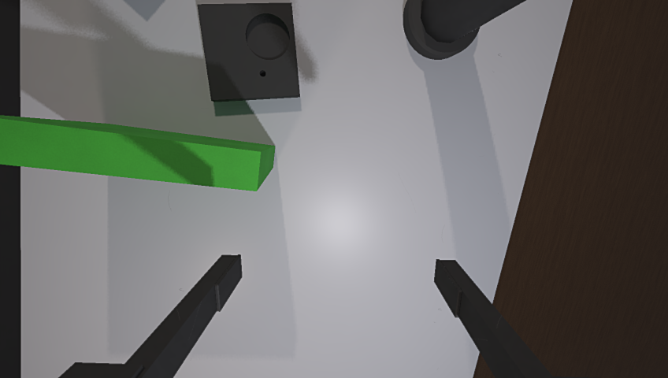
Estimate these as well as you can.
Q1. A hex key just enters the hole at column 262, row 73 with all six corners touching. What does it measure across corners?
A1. 0.007 meters

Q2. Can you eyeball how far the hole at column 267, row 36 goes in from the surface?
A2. 0.006 meters

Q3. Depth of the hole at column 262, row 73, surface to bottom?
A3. 0.010 meters

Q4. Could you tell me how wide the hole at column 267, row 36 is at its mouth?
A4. 0.047 meters

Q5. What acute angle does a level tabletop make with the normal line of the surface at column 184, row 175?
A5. 90 degrees

